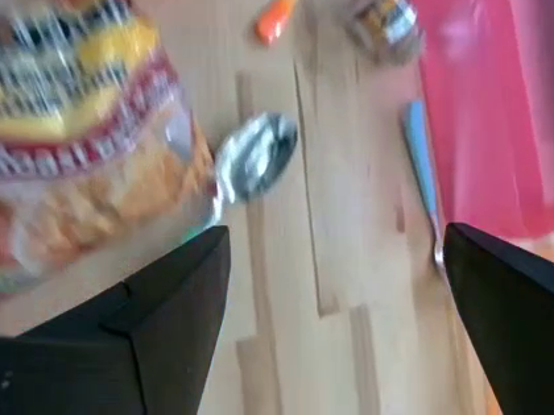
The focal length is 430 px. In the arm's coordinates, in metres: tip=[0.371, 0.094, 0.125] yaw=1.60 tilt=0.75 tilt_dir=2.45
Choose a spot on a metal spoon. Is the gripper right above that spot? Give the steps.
Metal spoon: at (253, 157)
Where the gripper would land: (185, 250)
Gap right in the image ≈ 0.031 m
Gap up in the image ≈ 0.051 m
Image right, in the arm's axes = (cos(yaw), sin(yaw)) = (cos(1.60), sin(1.60)) = (-0.029, 1.000)
Image up, in the arm's axes = (-sin(yaw), cos(yaw)) = (-1.000, -0.029)
Move = gap right * image right + gap up * image up = 0.031 * (-0.029, 1.000) + 0.051 * (-1.000, -0.029) = (-0.052, 0.030) m
Target = tip + move = (0.371, 0.094) + (-0.052, 0.030) = (0.319, 0.124) m
Length of the move = sqrt((-0.052)^2 + 0.030^2) = 0.060 m
Lined up (within 0.02 m)? 0.060 >= 0.02, so no
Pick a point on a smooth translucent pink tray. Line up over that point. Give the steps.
Smooth translucent pink tray: at (520, 98)
Where the gripper would land: (185, 250)
Gap right in the image ≈ 0.344 m
Gap up in the image ≈ 0.159 m
Image right, in the arm's axes = (cos(yaw), sin(yaw)) = (cos(1.60), sin(1.60)) = (-0.029, 1.000)
Image up, in the arm's axes = (-sin(yaw), cos(yaw)) = (-1.000, -0.029)
Move = gap right * image right + gap up * image up = 0.344 * (-0.029, 1.000) + 0.159 * (-1.000, -0.029) = (-0.169, 0.339) m
Target = tip + move = (0.371, 0.094) + (-0.169, 0.339) = (0.202, 0.433) m
Length of the move = sqrt((-0.169)^2 + 0.339^2) = 0.379 m
Lined up already (within 0.02 m)? 0.379 >= 0.02, so no
